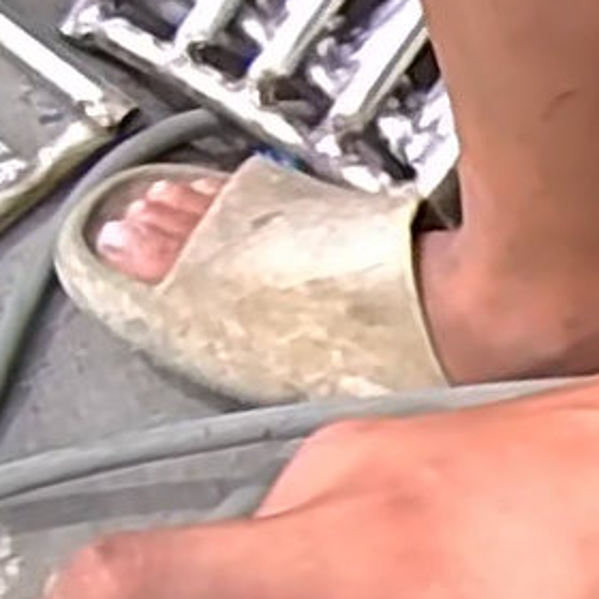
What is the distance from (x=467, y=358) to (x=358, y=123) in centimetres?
17.0

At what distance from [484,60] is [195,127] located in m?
0.314

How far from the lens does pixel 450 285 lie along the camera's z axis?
64.4 centimetres

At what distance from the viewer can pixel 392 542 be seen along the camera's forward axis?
0.832 ft

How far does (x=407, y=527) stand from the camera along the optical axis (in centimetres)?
25.4

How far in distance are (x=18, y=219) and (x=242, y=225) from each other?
0.133 metres

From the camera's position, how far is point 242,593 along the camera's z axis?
245 mm

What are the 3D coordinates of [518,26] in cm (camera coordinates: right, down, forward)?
(7.0, -8.7, 48.8)

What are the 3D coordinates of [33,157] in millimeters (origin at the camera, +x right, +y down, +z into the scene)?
(-135, -72, 758)

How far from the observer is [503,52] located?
0.503 meters

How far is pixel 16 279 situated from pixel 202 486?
0.475 feet

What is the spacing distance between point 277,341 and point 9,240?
0.163 m

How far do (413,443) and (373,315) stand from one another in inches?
15.33

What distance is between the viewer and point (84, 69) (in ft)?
2.664

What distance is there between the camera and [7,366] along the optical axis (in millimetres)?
707

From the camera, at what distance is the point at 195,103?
0.810m

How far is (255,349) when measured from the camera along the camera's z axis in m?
0.667

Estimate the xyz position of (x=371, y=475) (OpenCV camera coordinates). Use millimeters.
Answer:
(12, 31, 265)
